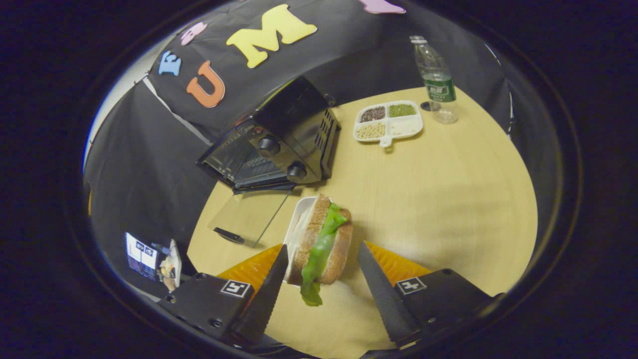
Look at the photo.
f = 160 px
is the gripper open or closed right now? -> it's open
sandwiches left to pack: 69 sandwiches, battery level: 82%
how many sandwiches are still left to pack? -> 69 sandwiches
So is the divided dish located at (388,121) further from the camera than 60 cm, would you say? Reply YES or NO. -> NO
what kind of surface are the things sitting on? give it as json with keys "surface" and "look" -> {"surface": "table", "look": "light wood"}
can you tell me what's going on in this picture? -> a gripper with black and orange jaws is reaching toward a sandwich with lettuce on a light wood table, with a black toaster oven, a divided dish and a plastic bottle further back.
